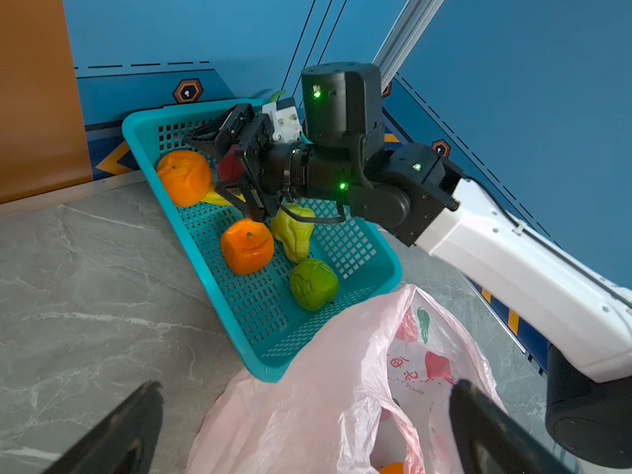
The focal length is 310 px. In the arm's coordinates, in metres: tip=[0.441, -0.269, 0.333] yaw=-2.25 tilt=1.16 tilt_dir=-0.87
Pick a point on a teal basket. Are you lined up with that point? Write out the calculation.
Teal basket: pixel (136, 122)
Going straight down, the gripper lands at: (185, 455)
Error right in the image ≈ -0.141 m
Error up in the image ≈ 0.314 m
Image right, in the arm's axes = (cos(yaw), sin(yaw)) = (cos(-2.25), sin(-2.25)) = (-0.628, -0.778)
Image up, in the arm's axes = (-sin(yaw), cos(yaw)) = (0.778, -0.628)
Move = error right · image right + error up · image up = -0.141 · (-0.628, -0.778) + 0.314 · (0.778, -0.628) = (0.333, -0.087) m
Target = tip + move = (0.441, -0.269) + (0.333, -0.087) = (0.774, -0.356) m
Distance to move = √(0.333² + (-0.087)²) = 0.344 m
Lined up (within 0.02 m)? 0.344 ≥ 0.02, so no
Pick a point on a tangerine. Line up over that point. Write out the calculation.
Tangerine: pixel (184, 177)
Going straight down, the gripper lands at: (185, 455)
Error right in the image ≈ -0.072 m
Error up in the image ≈ 0.285 m
Image right, in the arm's axes = (cos(yaw), sin(yaw)) = (cos(-2.25), sin(-2.25)) = (-0.628, -0.778)
Image up, in the arm's axes = (-sin(yaw), cos(yaw)) = (0.778, -0.628)
Move = error right · image right + error up · image up = -0.072 · (-0.628, -0.778) + 0.285 · (0.778, -0.628) = (0.267, -0.123) m
Target = tip + move = (0.441, -0.269) + (0.267, -0.123) = (0.708, -0.392) m
Distance to move = √(0.267² + (-0.123)²) = 0.294 m
Lined up already (within 0.02 m)? 0.294 ≥ 0.02, so no
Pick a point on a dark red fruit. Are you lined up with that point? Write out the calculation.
Dark red fruit: pixel (229, 165)
Going straight down, the gripper lands at: (185, 455)
Error right in the image ≈ -0.024 m (measured parallel to the ground, though from here the point appears right of the landing spot)
Error up in the image ≈ 0.232 m
Image right, in the arm's axes = (cos(yaw), sin(yaw)) = (cos(-2.25), sin(-2.25)) = (-0.628, -0.778)
Image up, in the arm's axes = (-sin(yaw), cos(yaw)) = (0.778, -0.628)
Move = error right · image right + error up · image up = -0.024 · (-0.628, -0.778) + 0.232 · (0.778, -0.628) = (0.196, -0.127) m
Target = tip + move = (0.441, -0.269) + (0.196, -0.127) = (0.637, -0.396) m
Distance to move = √(0.196² + (-0.127)²) = 0.234 m
Lined up (within 0.02 m)? 0.234 ≥ 0.02, so no
